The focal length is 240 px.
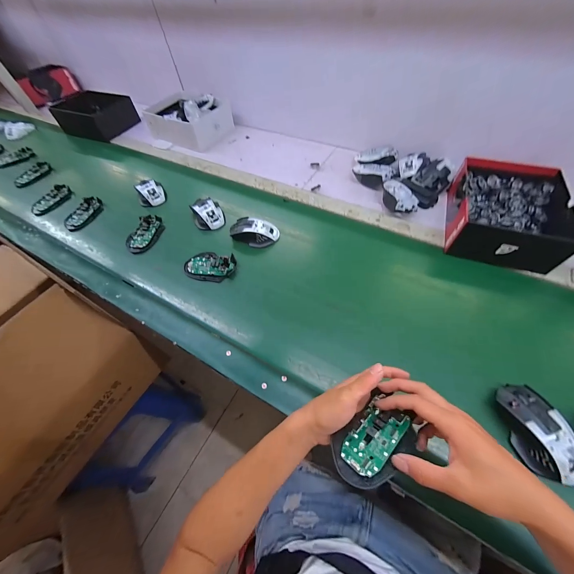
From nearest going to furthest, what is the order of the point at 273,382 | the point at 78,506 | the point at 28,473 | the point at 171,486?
the point at 273,382
the point at 28,473
the point at 78,506
the point at 171,486

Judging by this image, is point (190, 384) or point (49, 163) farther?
point (190, 384)

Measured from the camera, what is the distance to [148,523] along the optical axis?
0.848m

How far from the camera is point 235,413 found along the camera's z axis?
40.93 inches

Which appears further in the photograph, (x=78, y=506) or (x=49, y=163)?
(x=49, y=163)

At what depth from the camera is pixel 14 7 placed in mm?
1031

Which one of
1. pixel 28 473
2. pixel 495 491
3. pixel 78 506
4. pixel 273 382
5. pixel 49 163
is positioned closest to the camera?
pixel 495 491

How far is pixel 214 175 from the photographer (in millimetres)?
733

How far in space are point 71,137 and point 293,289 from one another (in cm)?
104.4

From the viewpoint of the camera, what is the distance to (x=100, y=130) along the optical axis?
0.891 m

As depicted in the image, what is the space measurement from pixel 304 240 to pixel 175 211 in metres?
0.348

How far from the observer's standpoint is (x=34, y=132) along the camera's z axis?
0.982m

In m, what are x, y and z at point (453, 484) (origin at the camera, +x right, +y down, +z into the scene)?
(0.154, 0.184, 0.227)

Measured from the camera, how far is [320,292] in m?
0.633

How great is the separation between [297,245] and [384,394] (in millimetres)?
393

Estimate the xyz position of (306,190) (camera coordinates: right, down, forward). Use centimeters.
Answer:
(5.2, -26.3, 67.0)

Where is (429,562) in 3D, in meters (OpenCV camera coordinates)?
(0.229, 0.442, 0.392)

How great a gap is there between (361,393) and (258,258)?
1.236 feet

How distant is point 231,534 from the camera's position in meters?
0.289

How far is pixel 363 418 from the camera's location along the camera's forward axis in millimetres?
303

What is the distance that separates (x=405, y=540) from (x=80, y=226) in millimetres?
975

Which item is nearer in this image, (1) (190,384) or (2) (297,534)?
(2) (297,534)

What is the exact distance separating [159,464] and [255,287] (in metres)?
0.878
